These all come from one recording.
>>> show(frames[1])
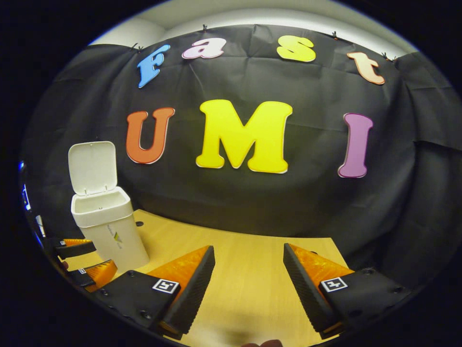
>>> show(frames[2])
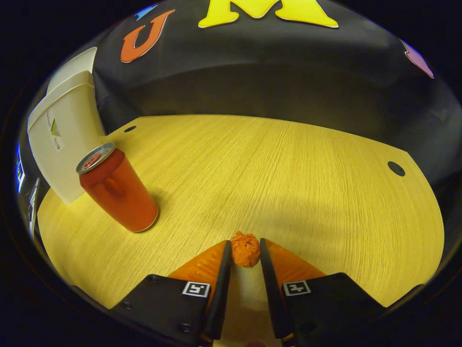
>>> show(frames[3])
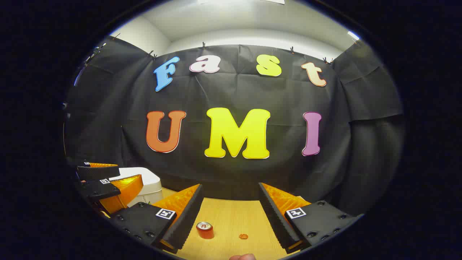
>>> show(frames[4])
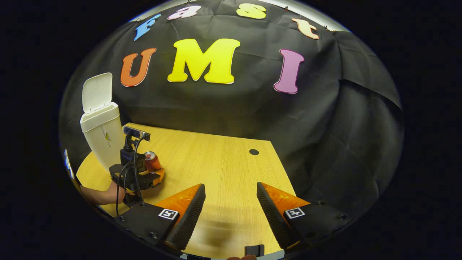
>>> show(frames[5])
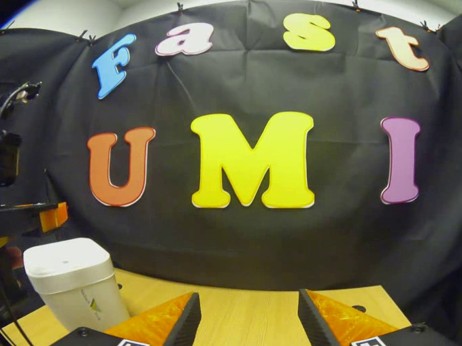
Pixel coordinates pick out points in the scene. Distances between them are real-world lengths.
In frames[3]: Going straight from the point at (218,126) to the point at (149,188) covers 0.508m.
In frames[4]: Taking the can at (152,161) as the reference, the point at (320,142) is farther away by 0.287m.
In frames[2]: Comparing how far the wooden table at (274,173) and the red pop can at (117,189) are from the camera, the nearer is the red pop can.
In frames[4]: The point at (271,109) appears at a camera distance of 0.637m.
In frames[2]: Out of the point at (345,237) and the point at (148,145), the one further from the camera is the point at (148,145).
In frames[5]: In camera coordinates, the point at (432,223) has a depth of 0.498m.
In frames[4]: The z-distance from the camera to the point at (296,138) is 0.755m.
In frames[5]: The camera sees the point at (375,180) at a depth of 0.553m.
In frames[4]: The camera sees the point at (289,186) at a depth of 0.432m.
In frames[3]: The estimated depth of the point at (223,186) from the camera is 0.653m.
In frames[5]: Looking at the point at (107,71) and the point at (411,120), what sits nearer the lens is the point at (411,120).
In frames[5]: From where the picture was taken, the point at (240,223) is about 0.651m away.
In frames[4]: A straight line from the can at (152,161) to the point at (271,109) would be 0.663m long.
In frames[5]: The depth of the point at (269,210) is 0.632m.
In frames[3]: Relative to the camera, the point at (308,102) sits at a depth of 0.637m.
